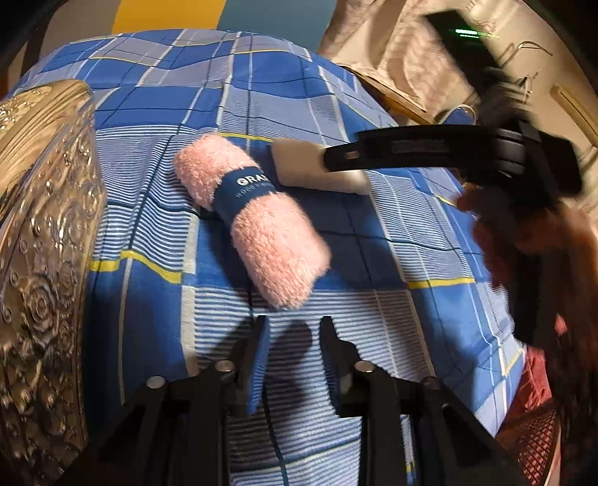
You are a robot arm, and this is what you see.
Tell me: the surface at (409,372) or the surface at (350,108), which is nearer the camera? the surface at (409,372)
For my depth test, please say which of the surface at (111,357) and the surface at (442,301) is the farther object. The surface at (442,301) is deeper.
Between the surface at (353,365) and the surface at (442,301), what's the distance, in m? Around 0.180 m.
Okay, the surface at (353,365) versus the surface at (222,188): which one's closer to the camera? It looks like the surface at (353,365) is nearer.
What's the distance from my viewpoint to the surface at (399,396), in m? Maybe 0.062 m.
